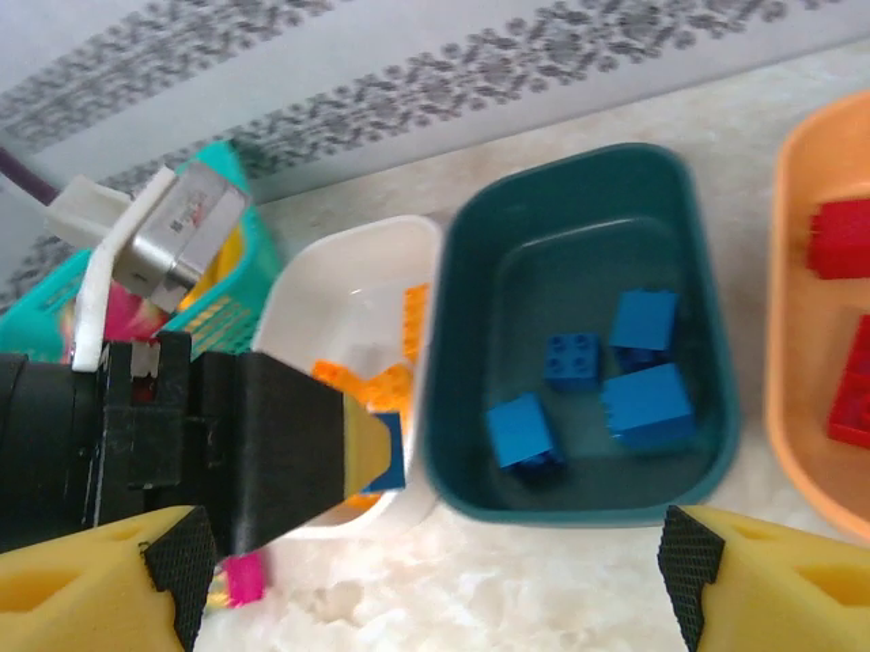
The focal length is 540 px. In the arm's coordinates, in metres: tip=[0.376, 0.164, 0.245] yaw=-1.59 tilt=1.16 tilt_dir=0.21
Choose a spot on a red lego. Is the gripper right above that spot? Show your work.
Red lego: pixel (850, 413)
Spot straight below the gripper: below the image
Gap right in the image ≈ 0.115 m
Gap up in the image ≈ 0.093 m
Image right, in the arm's axes = (cos(yaw), sin(yaw)) = (cos(-1.59), sin(-1.59)) = (-0.019, -1.000)
Image up, in the arm's axes = (-sin(yaw), cos(yaw)) = (1.000, -0.019)
Move = gap right · image right + gap up · image up = 0.115 · (-0.019, -1.000) + 0.093 · (1.000, -0.019) = (0.091, -0.117) m
Target = tip + move = (0.376, 0.164) + (0.091, -0.117) = (0.467, 0.047) m
Distance to move = √(0.091² + (-0.117)²) = 0.148 m
Lined up (within 0.02 m)? 0.148 ≥ 0.02, so no
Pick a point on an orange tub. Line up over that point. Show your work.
Orange tub: pixel (823, 166)
Spot straight below the gripper: below the image
Gap right in the image ≈ 0.161 m
Gap up in the image ≈ 0.238 m
Image right, in the arm's axes = (cos(yaw), sin(yaw)) = (cos(-1.59), sin(-1.59)) = (-0.019, -1.000)
Image up, in the arm's axes = (-sin(yaw), cos(yaw)) = (1.000, -0.019)
Move = gap right · image right + gap up · image up = 0.161 · (-0.019, -1.000) + 0.238 · (1.000, -0.019) = (0.235, -0.166) m
Target = tip + move = (0.376, 0.164) + (0.235, -0.166) = (0.611, -0.002) m
Distance to move = √(0.235² + (-0.166)²) = 0.288 m
Lined up to begin with (within 0.02 m)? 0.288 ≥ 0.02, so no
